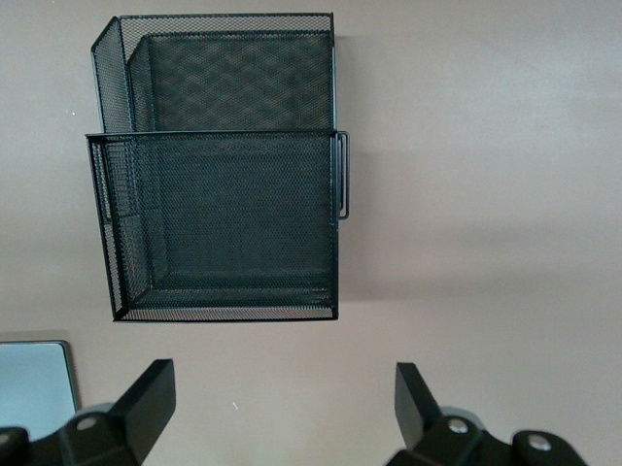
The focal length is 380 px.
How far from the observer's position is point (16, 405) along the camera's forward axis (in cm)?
59.9

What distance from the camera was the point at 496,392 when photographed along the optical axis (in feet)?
1.958

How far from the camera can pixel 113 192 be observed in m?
0.407

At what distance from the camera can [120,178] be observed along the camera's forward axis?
0.417m

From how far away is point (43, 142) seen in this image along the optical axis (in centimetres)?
51.7

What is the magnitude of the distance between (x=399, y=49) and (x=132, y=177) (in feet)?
1.232

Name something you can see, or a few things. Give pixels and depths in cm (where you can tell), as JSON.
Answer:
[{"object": "two-tier black wire mesh tray", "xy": [224, 194]}, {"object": "closed grey laptop", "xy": [34, 383], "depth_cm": 59.0}]

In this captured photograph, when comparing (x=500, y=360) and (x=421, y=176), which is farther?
(x=500, y=360)

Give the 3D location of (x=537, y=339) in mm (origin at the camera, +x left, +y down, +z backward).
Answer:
(-347, 162, -577)

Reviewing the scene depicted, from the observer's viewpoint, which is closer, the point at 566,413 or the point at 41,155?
the point at 41,155

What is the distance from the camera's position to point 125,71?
431 millimetres

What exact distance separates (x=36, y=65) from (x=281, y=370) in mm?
550

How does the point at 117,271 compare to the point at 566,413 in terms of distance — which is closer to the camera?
the point at 117,271

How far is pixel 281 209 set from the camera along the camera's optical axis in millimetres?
529

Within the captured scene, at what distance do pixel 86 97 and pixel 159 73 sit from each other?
107 millimetres

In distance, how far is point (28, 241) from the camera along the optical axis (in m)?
0.547

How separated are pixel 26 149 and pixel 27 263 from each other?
0.169 metres

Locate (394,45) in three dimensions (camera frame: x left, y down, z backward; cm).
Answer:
(-10.6, -24.9, -49.0)
